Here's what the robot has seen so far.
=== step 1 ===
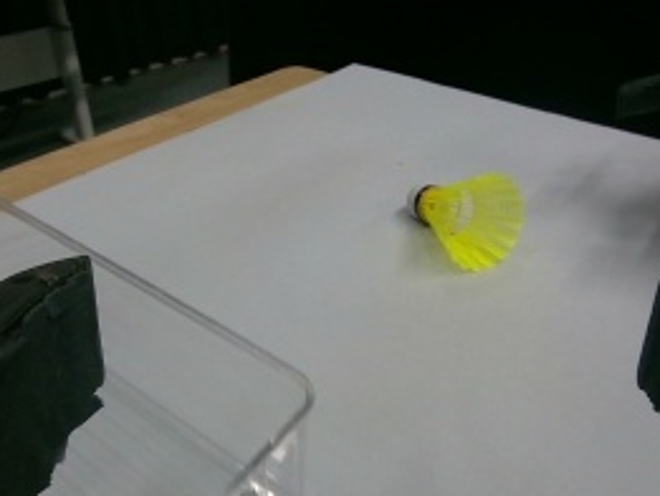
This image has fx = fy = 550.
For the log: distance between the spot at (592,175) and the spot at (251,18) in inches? About 52.9 inches.
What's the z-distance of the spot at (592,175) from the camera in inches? About 19.1 inches.
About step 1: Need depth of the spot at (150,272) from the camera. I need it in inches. About 13.7 inches.
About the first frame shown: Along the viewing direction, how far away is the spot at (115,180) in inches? About 17.4 inches.
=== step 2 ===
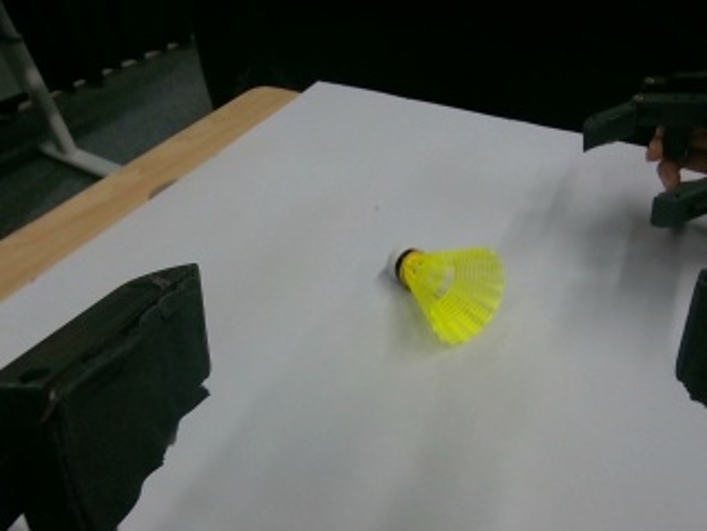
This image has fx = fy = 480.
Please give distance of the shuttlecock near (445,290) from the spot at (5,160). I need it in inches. About 82.3 inches.
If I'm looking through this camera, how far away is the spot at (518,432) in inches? About 10.3 inches.
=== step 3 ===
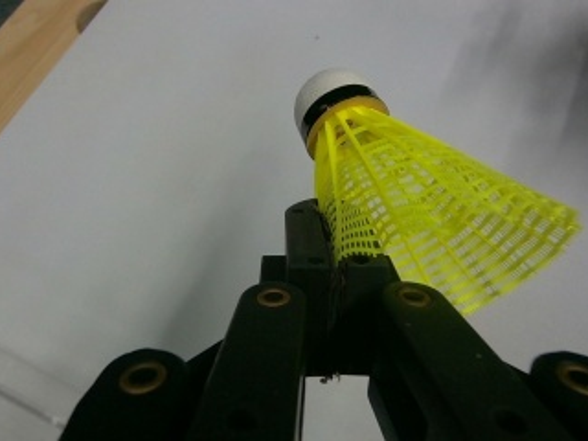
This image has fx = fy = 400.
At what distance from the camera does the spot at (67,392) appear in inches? About 9.4 inches.
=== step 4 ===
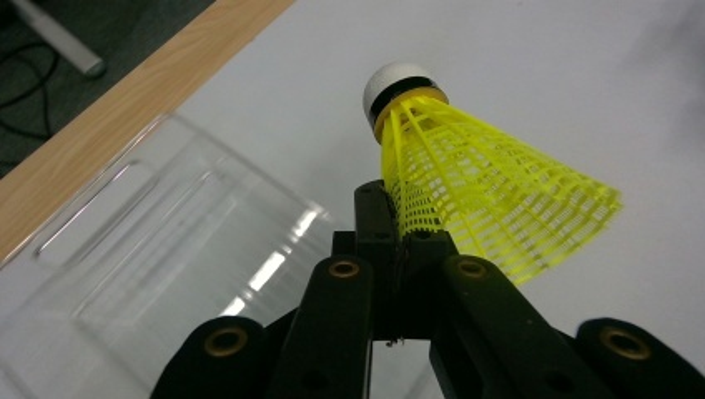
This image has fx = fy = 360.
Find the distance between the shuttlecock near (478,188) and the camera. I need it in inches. About 3.6 inches.
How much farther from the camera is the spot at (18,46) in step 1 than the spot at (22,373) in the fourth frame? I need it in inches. 53.3 inches.
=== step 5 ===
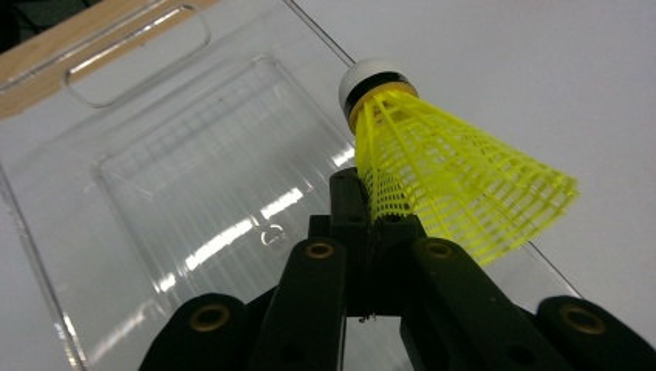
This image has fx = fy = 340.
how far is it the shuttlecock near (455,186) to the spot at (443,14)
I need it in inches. About 8.8 inches.
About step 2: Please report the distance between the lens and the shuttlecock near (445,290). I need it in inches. About 12.5 inches.
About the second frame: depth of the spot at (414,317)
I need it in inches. About 12.9 inches.
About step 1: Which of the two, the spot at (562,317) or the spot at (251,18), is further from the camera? The spot at (251,18).
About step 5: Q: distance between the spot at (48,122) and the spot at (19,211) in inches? About 2.7 inches.
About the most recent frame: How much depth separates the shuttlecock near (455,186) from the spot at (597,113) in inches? About 5.3 inches.
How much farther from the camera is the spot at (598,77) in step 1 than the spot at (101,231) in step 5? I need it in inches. 26.5 inches.
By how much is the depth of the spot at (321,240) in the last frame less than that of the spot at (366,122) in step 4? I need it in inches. 9.3 inches.
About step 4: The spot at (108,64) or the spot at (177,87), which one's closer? The spot at (177,87).
